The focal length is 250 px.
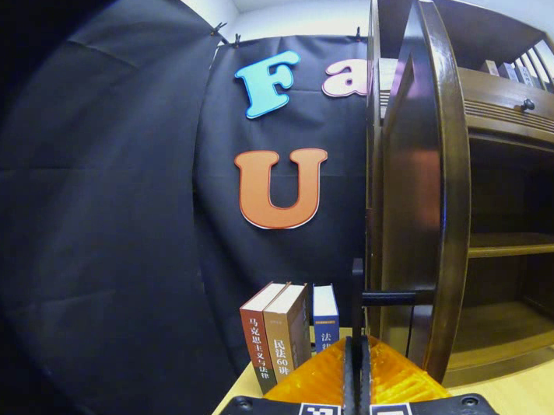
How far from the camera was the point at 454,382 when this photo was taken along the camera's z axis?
1.005ft

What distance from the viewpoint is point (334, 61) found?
785 millimetres

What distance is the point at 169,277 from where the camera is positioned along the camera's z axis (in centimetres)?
63.6

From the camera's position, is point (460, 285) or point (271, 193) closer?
point (460, 285)

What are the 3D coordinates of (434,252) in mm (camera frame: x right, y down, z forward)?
(92, 30, 123)

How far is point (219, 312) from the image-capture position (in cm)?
81.2

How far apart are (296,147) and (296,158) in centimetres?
4.7

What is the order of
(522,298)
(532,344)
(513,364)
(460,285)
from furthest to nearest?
(522,298), (513,364), (532,344), (460,285)

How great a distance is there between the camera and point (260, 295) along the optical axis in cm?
40.1

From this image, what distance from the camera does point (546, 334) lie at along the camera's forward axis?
0.761 feet

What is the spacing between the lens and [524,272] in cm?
44.0

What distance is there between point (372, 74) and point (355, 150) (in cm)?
41.4

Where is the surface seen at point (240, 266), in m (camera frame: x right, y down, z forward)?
(-0.131, 0.214, 0.807)

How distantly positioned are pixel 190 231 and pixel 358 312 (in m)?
0.691

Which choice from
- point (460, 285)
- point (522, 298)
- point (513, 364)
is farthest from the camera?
point (522, 298)

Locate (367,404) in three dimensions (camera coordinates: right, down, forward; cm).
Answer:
(2.3, 7.5, 5.5)

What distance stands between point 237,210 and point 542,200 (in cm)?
93.7

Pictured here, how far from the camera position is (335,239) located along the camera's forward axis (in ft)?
2.436

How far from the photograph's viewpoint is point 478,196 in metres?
0.527

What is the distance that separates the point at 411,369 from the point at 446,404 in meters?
0.035

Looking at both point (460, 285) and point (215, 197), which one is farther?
point (215, 197)

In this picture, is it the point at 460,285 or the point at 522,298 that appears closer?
the point at 460,285

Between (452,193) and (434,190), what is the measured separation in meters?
0.014
